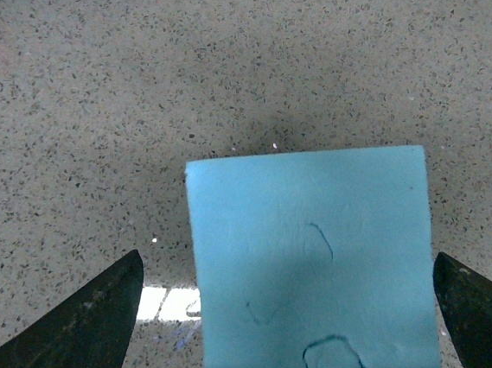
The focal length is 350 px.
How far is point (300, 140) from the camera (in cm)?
20.1
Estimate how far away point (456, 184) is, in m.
0.206
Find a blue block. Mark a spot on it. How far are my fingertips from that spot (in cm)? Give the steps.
Where the fingertips would meet: at (283, 274), depth: about 10.2 cm
Blue block: at (314, 255), depth: about 8.2 cm
Forward = object depth - fingertip depth = 8.2 - 10.2 = -2.0 cm
Right of the fingertips: about 0.6 cm
Down from the fingertips: about -0.9 cm
Straight-line distance = sqrt(forward^2 + right^2 + down^2) = sqrt((-2.0)^2 + 0.6^2 + (-0.9)^2) = 2.3 cm
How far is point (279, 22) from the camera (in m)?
0.207
